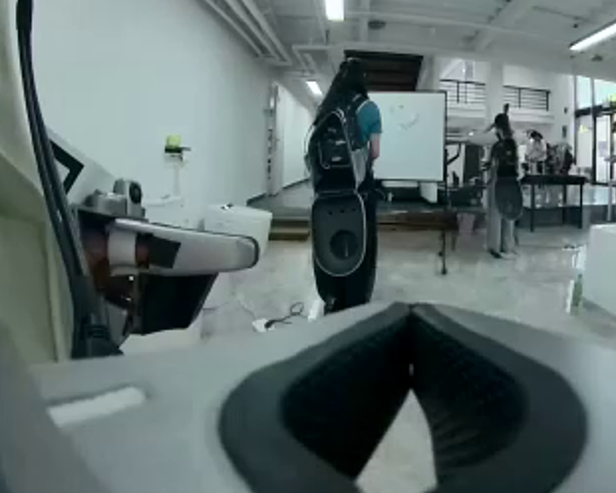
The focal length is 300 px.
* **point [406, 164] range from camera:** 270 cm
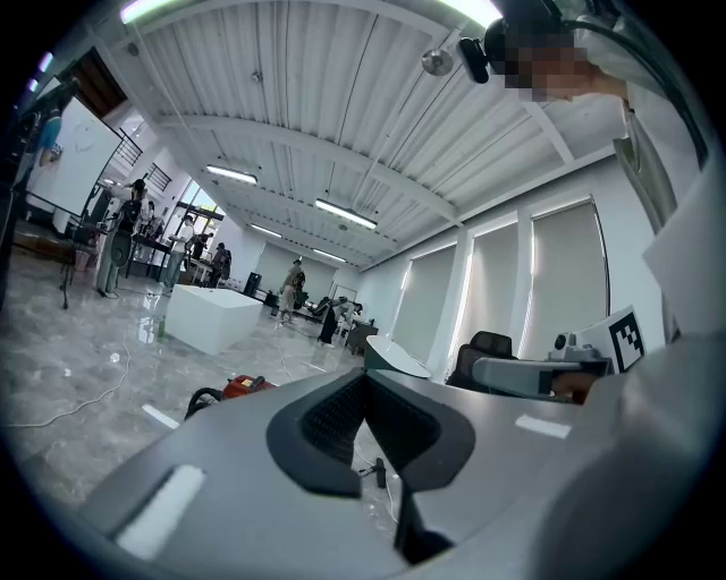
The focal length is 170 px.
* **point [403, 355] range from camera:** 254 cm
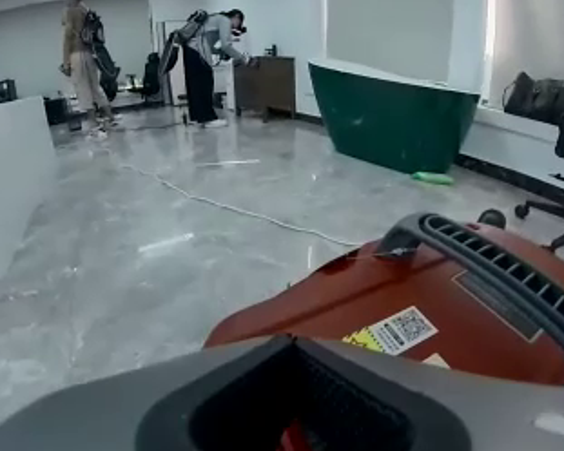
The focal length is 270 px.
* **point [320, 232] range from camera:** 101 cm
